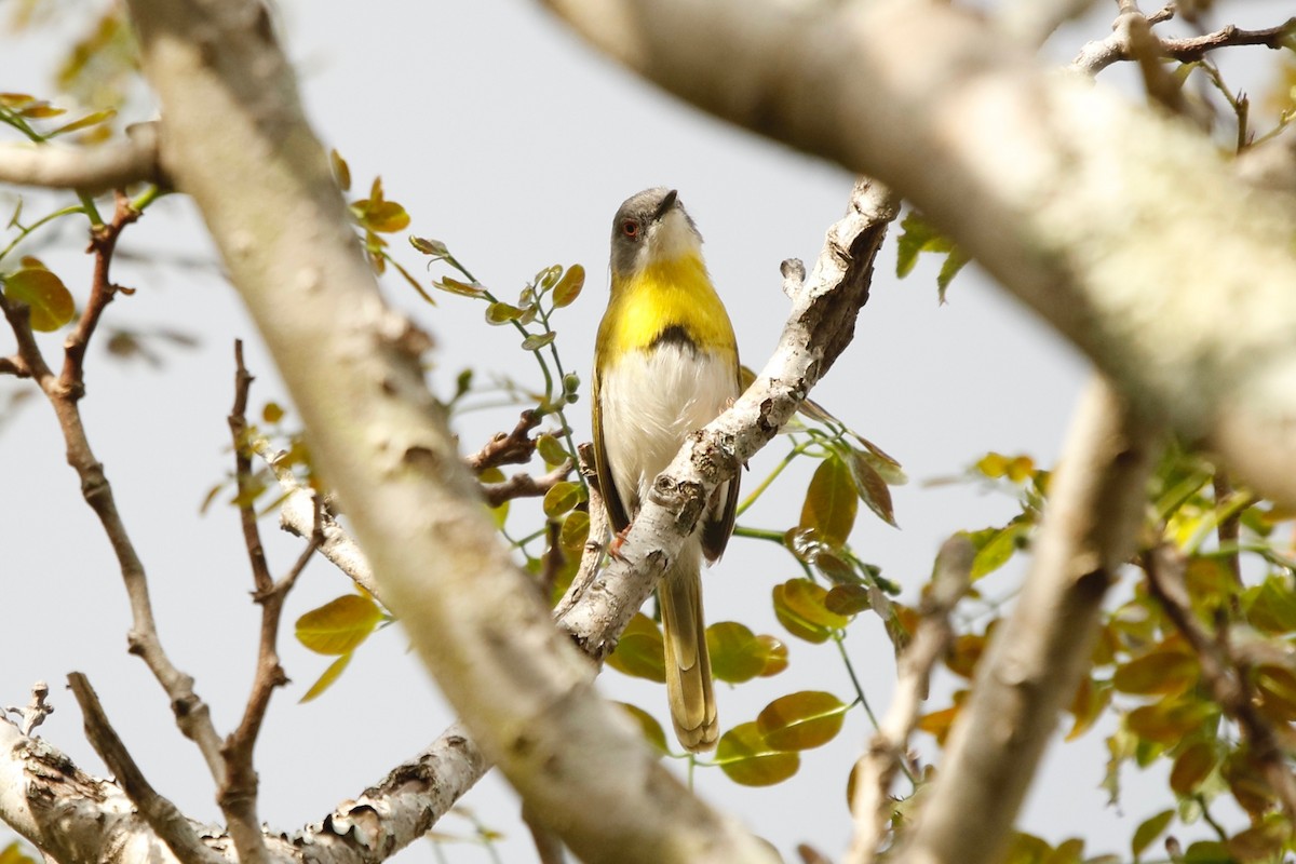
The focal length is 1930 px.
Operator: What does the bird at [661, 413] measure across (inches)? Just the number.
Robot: 1.3
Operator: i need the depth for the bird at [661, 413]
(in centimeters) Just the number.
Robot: 42.4
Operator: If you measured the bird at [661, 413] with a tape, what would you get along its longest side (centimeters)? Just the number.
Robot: 12.5
